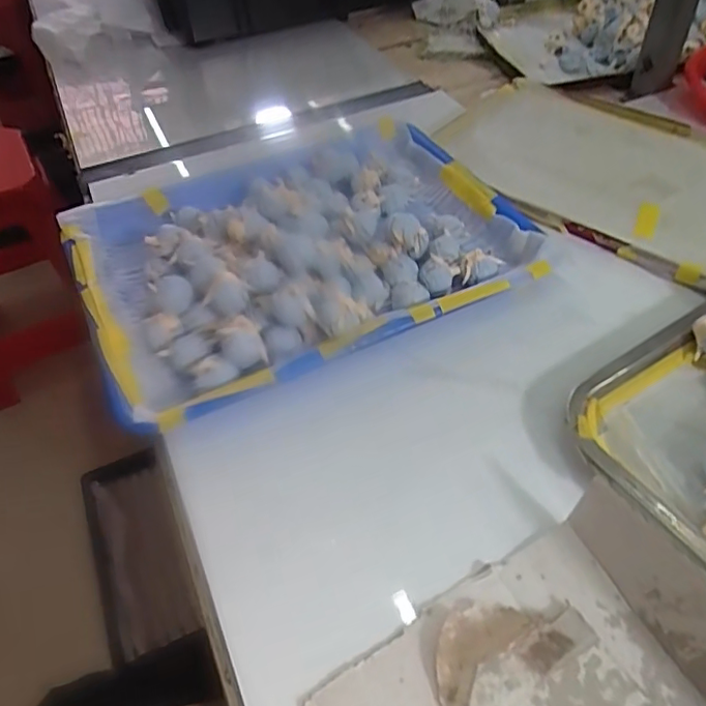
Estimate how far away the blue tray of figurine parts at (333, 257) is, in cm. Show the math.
Opposite edges: (95, 349), (534, 222)
Physical span ≈ 35.9 cm
Span in the image = √((534 − 95)² + (349 − 222)²) = 457 px
Focal length ≈ 590 px
Depth = focal length × physical span ÷ span in the image = 590 × 35.9 ÷ 457 = 46.3 cm
